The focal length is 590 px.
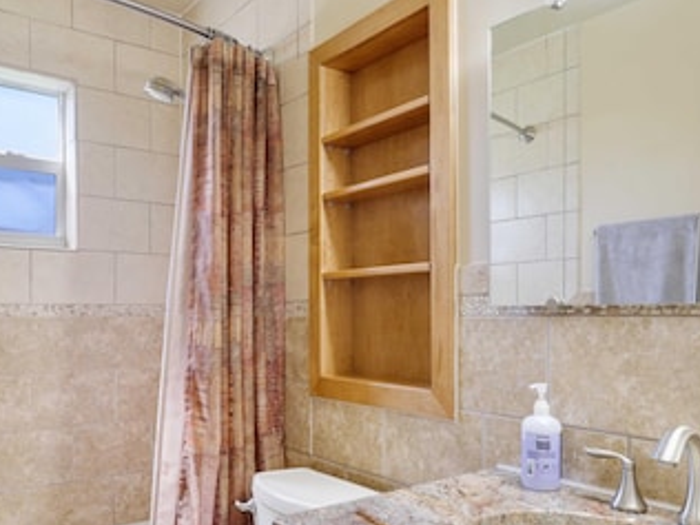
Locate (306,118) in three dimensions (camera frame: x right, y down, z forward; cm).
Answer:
(-15, -45, 196)

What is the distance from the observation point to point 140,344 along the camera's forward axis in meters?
2.32

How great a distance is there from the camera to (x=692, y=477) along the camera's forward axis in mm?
933

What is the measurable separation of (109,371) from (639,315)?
6.14ft

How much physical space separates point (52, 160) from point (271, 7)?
994 mm

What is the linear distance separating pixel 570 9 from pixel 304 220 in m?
0.96

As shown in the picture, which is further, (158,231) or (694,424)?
(158,231)

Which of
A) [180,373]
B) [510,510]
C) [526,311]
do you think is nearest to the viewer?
[510,510]

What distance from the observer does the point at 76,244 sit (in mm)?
2196

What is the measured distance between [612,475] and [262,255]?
1204mm

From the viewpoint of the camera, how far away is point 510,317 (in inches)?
51.7

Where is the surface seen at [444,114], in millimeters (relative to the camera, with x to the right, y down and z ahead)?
(214, -340, 1474)

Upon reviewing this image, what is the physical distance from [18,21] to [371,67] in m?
1.32

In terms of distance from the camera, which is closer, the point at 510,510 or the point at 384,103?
the point at 510,510

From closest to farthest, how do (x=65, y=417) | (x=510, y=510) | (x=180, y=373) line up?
(x=510, y=510)
(x=180, y=373)
(x=65, y=417)

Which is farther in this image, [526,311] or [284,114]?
[284,114]

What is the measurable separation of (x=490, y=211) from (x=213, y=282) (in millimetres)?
858

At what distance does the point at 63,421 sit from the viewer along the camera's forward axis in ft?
6.87

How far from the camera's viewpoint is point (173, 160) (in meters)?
2.49

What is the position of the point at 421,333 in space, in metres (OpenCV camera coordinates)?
(0.19, 0.20, 1.62)

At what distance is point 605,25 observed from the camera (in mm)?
1213

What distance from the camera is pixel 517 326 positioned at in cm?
130

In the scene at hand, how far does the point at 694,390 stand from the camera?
3.36ft
